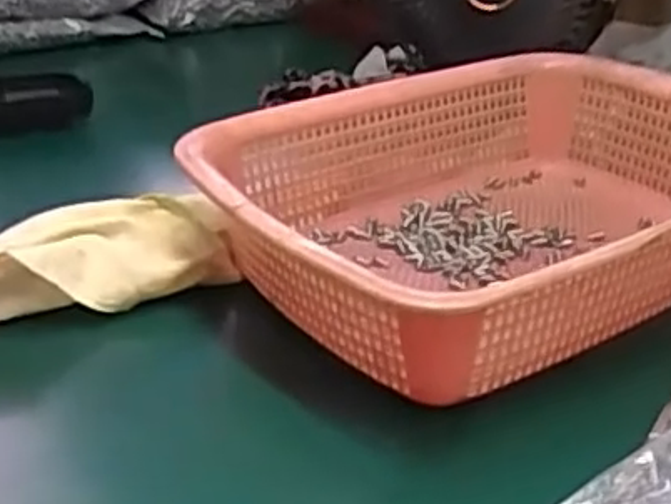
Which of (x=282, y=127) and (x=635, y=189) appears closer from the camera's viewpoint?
(x=282, y=127)

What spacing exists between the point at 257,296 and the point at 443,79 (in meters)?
0.182

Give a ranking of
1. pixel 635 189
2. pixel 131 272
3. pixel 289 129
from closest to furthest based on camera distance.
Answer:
pixel 131 272, pixel 289 129, pixel 635 189

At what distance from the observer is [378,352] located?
1.370 feet

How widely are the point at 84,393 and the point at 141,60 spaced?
430mm

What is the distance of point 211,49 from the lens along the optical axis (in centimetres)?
97.0

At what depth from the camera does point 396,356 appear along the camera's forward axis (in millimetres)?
411

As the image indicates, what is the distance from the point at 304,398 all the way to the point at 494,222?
15.5cm

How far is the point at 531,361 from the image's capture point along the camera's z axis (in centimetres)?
42.2

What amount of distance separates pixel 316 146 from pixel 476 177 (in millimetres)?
118

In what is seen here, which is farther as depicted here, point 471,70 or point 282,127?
point 471,70

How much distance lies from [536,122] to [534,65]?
36mm

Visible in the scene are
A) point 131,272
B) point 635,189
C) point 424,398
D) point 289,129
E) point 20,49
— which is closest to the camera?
point 424,398

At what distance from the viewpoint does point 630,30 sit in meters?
0.877

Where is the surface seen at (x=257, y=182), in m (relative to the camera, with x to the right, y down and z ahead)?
(-0.041, -0.037, 0.544)

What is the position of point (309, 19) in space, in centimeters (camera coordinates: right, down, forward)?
(-2.4, -23.1, 101.1)

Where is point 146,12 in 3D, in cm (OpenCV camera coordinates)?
(-16.5, -21.1, 92.4)

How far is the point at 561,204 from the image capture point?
61.0 centimetres

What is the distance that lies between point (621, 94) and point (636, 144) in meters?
0.034

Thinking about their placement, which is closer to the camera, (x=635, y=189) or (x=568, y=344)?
(x=568, y=344)

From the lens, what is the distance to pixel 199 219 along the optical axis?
1.768 ft

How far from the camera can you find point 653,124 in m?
0.585

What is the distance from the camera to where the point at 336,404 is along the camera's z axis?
52.6cm
